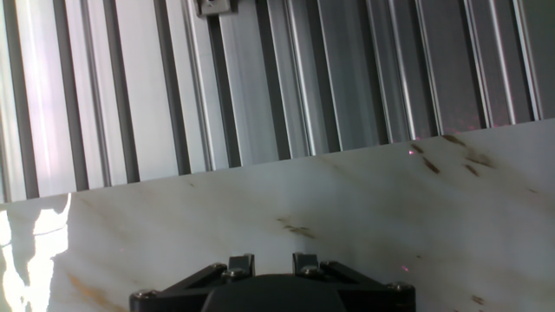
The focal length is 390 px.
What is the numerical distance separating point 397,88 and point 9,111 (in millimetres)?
306

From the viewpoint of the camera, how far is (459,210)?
0.305 meters

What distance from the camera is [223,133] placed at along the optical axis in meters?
0.309

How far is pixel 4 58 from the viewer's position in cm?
31.0

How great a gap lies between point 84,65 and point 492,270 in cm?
35.6

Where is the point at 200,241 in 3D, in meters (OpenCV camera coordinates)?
(-0.061, 0.069, 0.303)

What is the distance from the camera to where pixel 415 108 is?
12.22 inches

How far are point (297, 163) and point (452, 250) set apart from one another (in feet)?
0.449

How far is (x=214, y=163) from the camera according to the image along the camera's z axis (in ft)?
1.010

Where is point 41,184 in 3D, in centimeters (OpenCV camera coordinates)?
(-18.6, 2.5, 30.6)

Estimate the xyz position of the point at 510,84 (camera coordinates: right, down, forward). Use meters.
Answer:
(0.182, -0.054, 0.312)

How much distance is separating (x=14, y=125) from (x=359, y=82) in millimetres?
273

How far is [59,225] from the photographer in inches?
11.93

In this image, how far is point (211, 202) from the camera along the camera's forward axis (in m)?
0.305

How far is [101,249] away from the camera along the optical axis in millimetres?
302

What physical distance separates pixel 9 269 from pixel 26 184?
6.6 cm

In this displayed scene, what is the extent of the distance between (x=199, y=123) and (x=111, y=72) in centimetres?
8.1

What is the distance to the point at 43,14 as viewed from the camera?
31.2 cm
